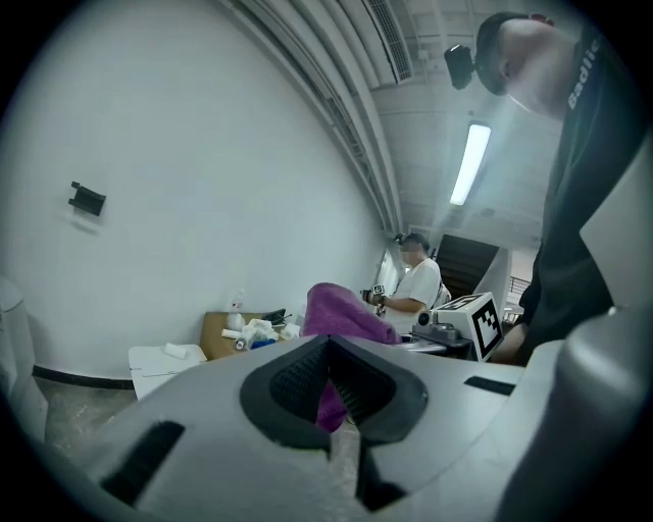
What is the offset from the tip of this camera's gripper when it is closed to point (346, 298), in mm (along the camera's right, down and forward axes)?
(12, -15, 45)

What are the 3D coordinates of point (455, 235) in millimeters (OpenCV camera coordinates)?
(2261, -455, 2224)

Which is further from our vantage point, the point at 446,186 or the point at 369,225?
the point at 369,225

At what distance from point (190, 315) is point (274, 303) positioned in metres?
0.67

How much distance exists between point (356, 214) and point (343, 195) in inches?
17.64

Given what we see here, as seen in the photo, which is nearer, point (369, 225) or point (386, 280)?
point (369, 225)

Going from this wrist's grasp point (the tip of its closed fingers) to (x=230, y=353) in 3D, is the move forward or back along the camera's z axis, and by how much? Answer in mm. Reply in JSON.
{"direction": "forward", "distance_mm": 462}

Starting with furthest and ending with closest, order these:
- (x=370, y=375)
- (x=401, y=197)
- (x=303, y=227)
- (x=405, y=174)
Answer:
(x=401, y=197) > (x=405, y=174) > (x=303, y=227) > (x=370, y=375)

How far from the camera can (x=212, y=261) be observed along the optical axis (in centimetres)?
80.1

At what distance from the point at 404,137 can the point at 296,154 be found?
4.063 ft

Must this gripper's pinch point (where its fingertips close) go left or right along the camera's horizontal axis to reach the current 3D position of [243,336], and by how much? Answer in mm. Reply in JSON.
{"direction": "left", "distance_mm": 422}

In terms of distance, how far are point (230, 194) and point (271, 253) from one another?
514 millimetres

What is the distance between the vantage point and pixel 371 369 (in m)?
0.07

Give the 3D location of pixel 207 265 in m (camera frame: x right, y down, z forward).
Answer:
(-0.701, 0.028, 0.780)

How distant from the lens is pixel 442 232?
2.40 m

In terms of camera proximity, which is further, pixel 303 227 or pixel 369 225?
pixel 369 225

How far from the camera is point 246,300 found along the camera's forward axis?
3.413ft

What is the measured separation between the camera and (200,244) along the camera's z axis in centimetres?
72.4

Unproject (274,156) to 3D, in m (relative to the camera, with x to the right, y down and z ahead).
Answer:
(-0.366, -0.743, 0.943)

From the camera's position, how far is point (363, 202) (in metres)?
2.18

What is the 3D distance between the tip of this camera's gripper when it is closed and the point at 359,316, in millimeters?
42

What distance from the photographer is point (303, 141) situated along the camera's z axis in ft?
3.57

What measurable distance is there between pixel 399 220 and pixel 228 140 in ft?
8.43

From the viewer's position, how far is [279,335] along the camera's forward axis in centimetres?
91.4

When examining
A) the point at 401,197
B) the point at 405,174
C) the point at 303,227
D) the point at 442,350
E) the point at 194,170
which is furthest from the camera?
the point at 401,197

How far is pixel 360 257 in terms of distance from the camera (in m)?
2.53

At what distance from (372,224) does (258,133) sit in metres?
2.27
